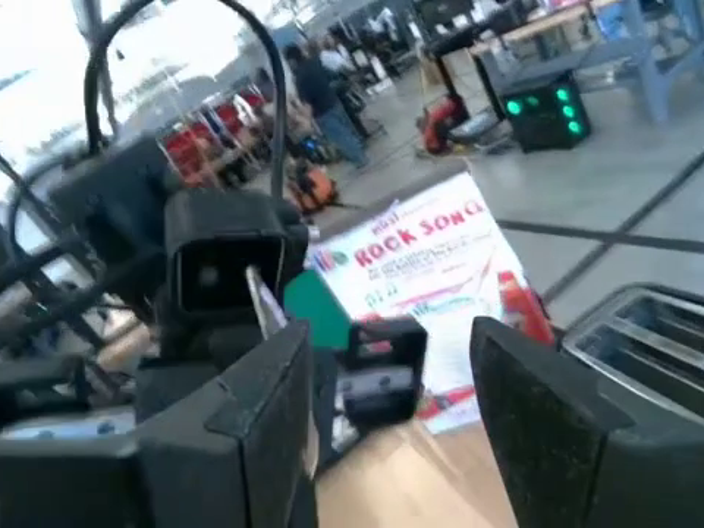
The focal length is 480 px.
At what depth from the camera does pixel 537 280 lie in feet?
7.385

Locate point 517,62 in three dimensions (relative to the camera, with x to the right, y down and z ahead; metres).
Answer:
(1.280, -1.568, 3.696)

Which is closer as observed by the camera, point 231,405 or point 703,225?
point 231,405

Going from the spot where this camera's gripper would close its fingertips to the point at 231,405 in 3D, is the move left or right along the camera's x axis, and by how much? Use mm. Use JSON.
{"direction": "left", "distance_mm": 25}

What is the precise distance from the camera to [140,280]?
0.780 feet

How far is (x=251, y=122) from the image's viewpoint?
4966mm

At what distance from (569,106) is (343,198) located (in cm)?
216.3

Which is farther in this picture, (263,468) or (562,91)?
(562,91)

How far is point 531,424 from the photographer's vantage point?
0.257 feet

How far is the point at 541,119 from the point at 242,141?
116.60 inches

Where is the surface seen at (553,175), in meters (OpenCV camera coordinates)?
(1.310, -0.578, 3.108)

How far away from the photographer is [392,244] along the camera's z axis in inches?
20.04

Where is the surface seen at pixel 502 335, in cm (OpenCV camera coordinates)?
(2.9, 1.4, 9.2)

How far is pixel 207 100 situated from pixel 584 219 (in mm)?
3806

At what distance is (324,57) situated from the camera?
4790mm

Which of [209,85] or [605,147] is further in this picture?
[209,85]

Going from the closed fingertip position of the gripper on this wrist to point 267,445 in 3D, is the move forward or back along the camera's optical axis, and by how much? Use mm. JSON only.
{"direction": "back", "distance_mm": 42}

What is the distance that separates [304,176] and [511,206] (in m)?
2.291

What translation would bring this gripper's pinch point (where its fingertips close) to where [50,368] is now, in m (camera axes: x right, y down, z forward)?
(-0.127, 0.023, 0.074)

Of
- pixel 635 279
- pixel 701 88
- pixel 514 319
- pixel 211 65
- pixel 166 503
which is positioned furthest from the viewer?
pixel 211 65

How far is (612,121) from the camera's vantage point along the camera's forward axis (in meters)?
3.321

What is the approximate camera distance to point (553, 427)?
7.1 centimetres

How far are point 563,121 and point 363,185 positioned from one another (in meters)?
1.995

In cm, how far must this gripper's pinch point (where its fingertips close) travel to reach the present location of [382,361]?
13.1

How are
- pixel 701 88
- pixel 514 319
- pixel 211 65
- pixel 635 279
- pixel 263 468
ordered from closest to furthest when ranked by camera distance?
pixel 263 468, pixel 514 319, pixel 635 279, pixel 701 88, pixel 211 65

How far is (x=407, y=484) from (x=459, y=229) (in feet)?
1.105

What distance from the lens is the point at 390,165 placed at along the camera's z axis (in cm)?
480.7
